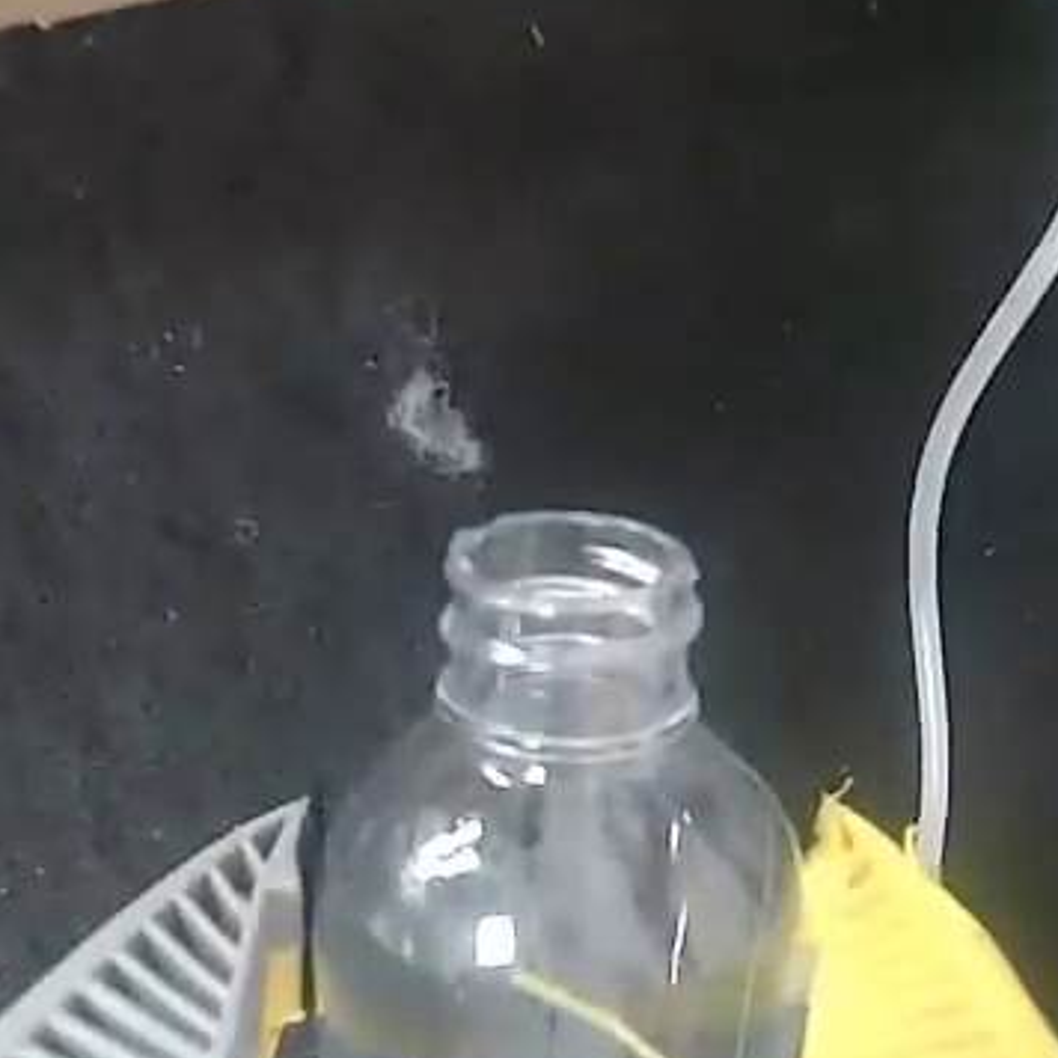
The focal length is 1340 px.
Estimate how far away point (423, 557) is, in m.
0.186
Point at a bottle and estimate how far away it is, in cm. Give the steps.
Position in the image: (560, 830)
Opposite edges: (316, 949), (797, 949)
Apparent span = 797 - 316 = 481 px
Real span ~ 4.4 cm
Distance from the camera = focal length * real span / apparent span = 1340 * 4.4 / 481 = 12.3 cm
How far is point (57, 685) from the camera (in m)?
0.197
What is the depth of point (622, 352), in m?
0.177
